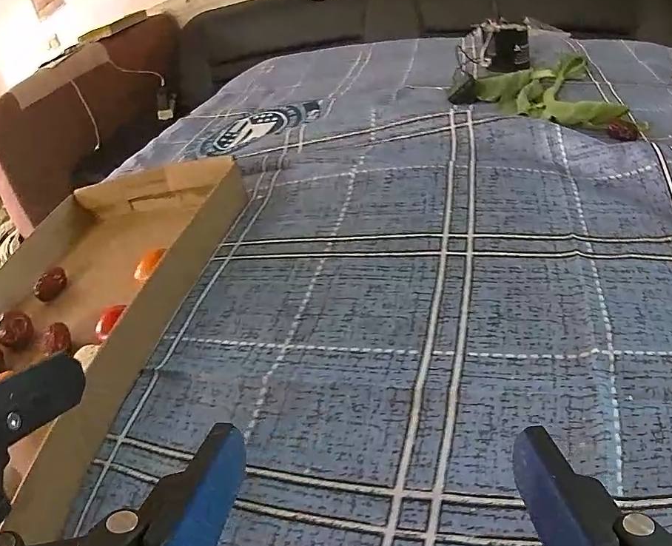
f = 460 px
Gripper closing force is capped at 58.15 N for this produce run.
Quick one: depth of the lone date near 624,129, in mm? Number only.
296

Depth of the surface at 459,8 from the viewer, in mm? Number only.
1125

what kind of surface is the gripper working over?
A surface covered with blue plaid fabric with white and dark lines.

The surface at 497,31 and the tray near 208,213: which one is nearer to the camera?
tray near 208,213

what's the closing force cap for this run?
It's capped at 58.15 N.

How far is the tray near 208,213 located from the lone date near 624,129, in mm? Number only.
320

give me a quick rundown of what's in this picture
Gripper fingers over a blue plaid cloth, with a cardboard box of dark red wrinkled fruit and some red and orange items on the left, and green leaves near a black object at the back.

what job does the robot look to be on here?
Probably picking up or sorting produce, though nothing is in the grip yet.

